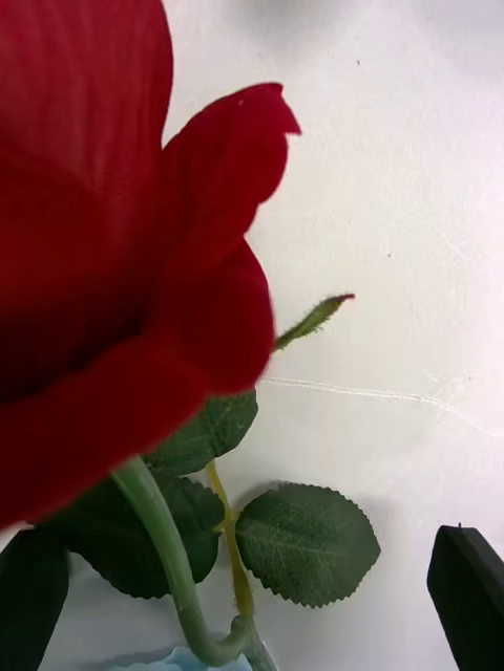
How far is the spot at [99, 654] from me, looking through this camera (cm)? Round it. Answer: Approximately 12 cm.
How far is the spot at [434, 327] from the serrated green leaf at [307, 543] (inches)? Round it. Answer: Straight line: 3 in.
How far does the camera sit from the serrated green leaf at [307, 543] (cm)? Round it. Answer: 12 cm, roughly.
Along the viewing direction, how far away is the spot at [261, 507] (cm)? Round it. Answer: Somewhere near 11 cm.
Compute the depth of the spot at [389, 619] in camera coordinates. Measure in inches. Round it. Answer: Its depth is about 6 in.
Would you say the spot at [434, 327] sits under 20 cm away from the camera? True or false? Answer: True.
